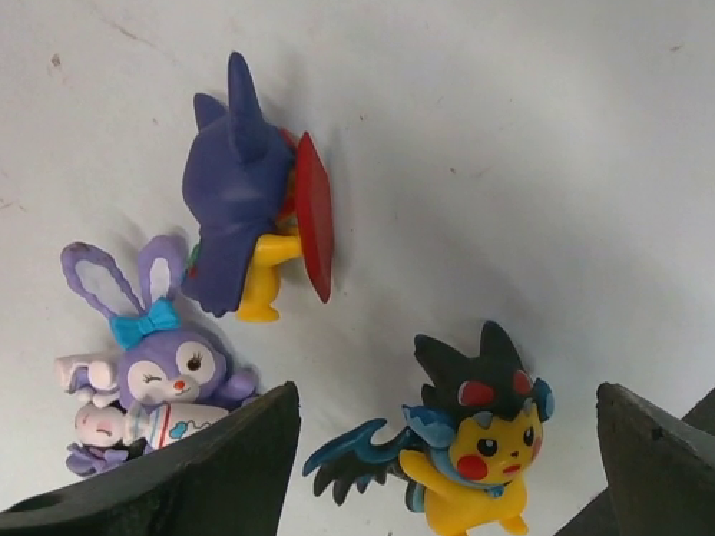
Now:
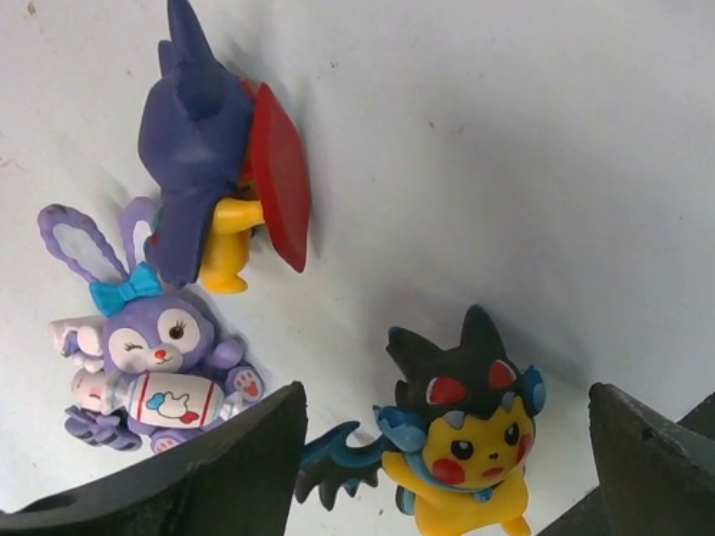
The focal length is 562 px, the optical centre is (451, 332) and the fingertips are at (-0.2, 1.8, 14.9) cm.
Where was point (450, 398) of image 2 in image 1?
[479, 400]
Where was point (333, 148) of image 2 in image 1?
[358, 190]
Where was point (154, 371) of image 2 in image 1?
[173, 402]
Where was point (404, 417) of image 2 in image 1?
[436, 416]
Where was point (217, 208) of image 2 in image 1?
[258, 242]
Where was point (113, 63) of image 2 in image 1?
[139, 112]
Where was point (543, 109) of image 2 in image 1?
[554, 159]
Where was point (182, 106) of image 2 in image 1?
[236, 151]
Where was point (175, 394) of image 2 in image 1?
[197, 423]
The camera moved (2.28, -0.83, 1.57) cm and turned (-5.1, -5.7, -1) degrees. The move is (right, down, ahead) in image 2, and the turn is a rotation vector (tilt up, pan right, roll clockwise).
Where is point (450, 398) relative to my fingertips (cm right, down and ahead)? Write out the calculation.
Match in image 1: (479, 400)
Lens distortion: small
Corrected for the turn = (479, 400) rotated by (5.1, 5.7, 1) degrees = (534, 351)
Shift in x = 534 - 450 = 84 px
Pixels from centre = 534 - 451 = 83 px
Depth = (focal length * move right - pixels from centre * move ahead) / shift = (562 * 2.28 - 83 * 1.57) / 84 = (1281.36 - 130.31) / 84 = 1151.05 / 84 = 13.7 cm
Right of the camera = (x - centre x) * depth / focal length = (450 - 451) * 13.7 / 562 = 0.0 cm
Down from the camera = (y - centre y) * depth / focal length = (398 - 332) * 13.7 / 562 = 1.6 cm
Offset = (right, down, depth) - fingertips = (0.0, 1.6, 13.7) - (-0.2, 1.8, 14.9) = (0.2, -0.2, -1.2) cm
Between the fingers? maybe
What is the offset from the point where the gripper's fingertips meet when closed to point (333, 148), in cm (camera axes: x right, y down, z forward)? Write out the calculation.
Match in image 1: (358, 190)
Lens distortion: small
Corrected for the turn = (358, 190) rotated by (5.1, 5.7, 1) degrees = (416, 136)
Shift in x = 416 - 333 = 83 px
Pixels from centre = 416 - 451 = -35 px
Depth = (focal length * move right - pixels from centre * move ahead) / shift = (562 * 2.28 - (-35) * 1.57) / 83 = (1281.36 - (-54.95)) / 83 = 1336.31 / 83 = 16.1 cm
Right of the camera = (x - centre x) * depth / focal length = (333 - 451) * 16.1 / 562 = -3.4 cm
Down from the camera = (y - centre y) * depth / focal length = (148 - 332) * 16.1 / 562 = -5.3 cm
Offset = (right, down, depth) - fingertips = (-3.4, -5.3, 16.1) - (-0.2, 1.8, 14.9) = (-3.2, -7.1, 1.2) cm
Between the fingers? no
